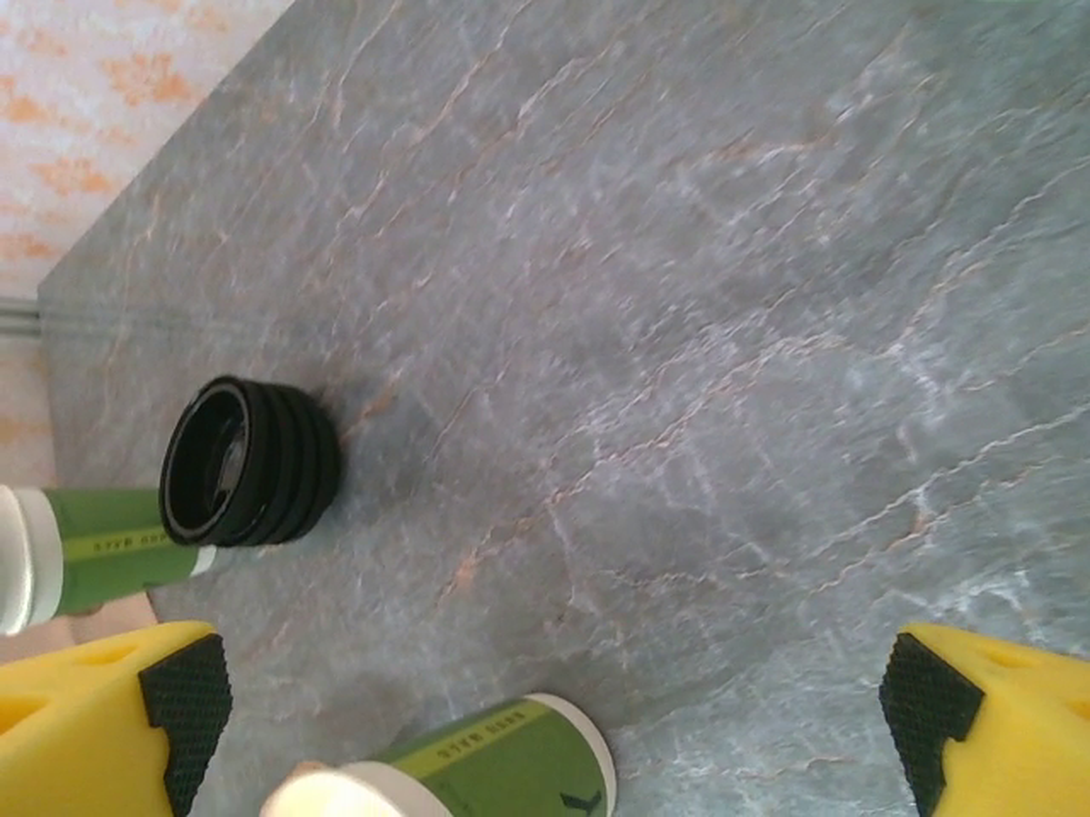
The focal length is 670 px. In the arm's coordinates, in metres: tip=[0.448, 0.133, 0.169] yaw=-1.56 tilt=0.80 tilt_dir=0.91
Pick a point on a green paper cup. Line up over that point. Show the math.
Green paper cup: pixel (77, 548)
Spot straight below the gripper: (850, 517)
Error right in the image ≈ -0.395 m
Error up in the image ≈ -0.048 m
Image right, in the arm's axes = (cos(yaw), sin(yaw)) = (cos(-1.56), sin(-1.56)) = (0.011, -1.000)
Image up, in the arm's axes = (-sin(yaw), cos(yaw)) = (1.000, 0.011)
Move = error right · image right + error up · image up = -0.395 · (0.011, -1.000) + (-0.048) · (1.000, 0.011) = (-0.052, 0.394) m
New position = tip + move = (0.448, 0.133) + (-0.052, 0.394) = (0.396, 0.527) m
Distance to move = √((-0.052)² + 0.394²) = 0.397 m
Lined up already (within 0.02 m)? 0.397 ≥ 0.02, so no
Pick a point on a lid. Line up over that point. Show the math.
Lid: pixel (17, 569)
Spot straight below the gripper: (850, 517)
Error right in the image ≈ -0.390 m
Error up in the image ≈ -0.054 m
Image right, in the arm's axes = (cos(yaw), sin(yaw)) = (cos(-1.56), sin(-1.56)) = (0.011, -1.000)
Image up, in the arm's axes = (-sin(yaw), cos(yaw)) = (1.000, 0.011)
Move = error right · image right + error up · image up = -0.390 · (0.011, -1.000) + (-0.054) · (1.000, 0.011) = (-0.058, 0.389) m
New position = tip + move = (0.448, 0.133) + (-0.058, 0.389) = (0.390, 0.522) m
Distance to move = √((-0.058)² + 0.389²) = 0.393 m
Lined up already (within 0.02 m)? 0.393 ≥ 0.02, so no
